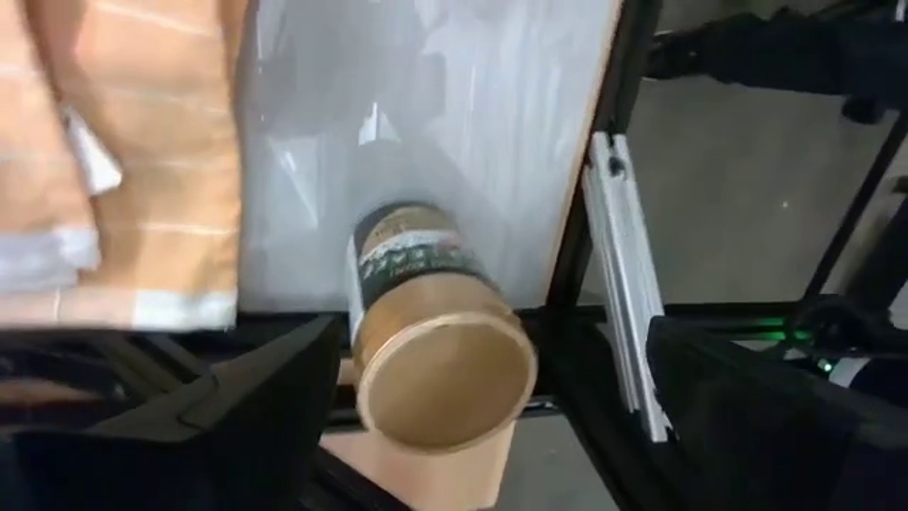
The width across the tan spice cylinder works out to 2.2 in.
